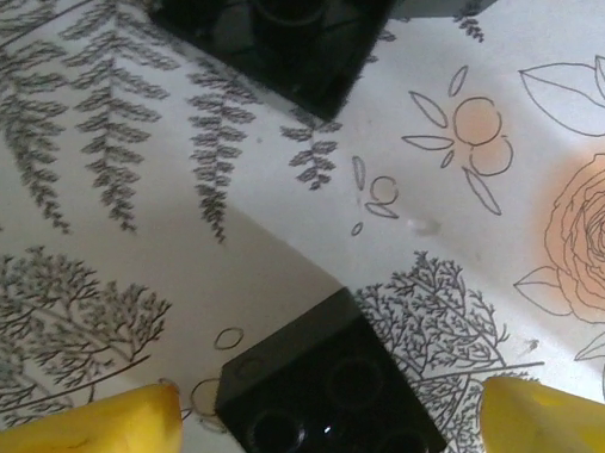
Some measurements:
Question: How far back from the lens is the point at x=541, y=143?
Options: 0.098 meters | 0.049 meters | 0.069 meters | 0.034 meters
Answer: 0.098 meters

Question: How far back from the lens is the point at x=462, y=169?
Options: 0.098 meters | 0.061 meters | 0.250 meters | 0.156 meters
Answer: 0.098 meters

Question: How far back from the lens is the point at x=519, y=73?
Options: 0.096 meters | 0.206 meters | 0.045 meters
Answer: 0.096 meters

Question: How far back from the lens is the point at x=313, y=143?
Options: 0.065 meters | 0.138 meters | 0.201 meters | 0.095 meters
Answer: 0.095 meters

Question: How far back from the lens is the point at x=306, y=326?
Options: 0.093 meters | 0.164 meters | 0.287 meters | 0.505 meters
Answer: 0.093 meters

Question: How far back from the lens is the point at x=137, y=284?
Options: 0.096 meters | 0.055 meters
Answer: 0.096 meters

